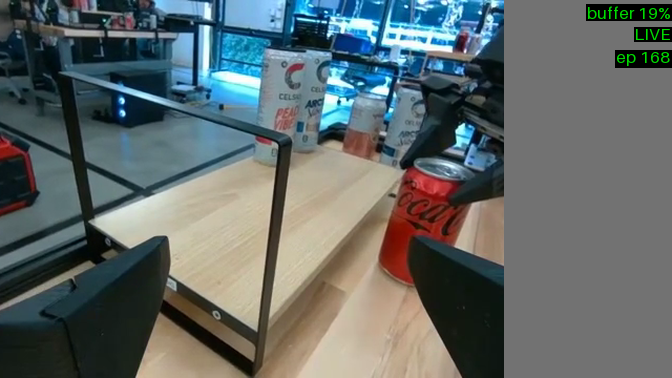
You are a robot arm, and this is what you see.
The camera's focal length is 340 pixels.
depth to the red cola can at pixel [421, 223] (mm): 323
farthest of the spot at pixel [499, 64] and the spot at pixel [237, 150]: spot at pixel [237, 150]
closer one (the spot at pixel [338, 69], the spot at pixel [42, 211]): spot at pixel [42, 211]
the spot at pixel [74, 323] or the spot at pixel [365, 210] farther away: spot at pixel [365, 210]
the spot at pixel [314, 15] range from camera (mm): 3150
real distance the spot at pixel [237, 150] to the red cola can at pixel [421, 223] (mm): 2674
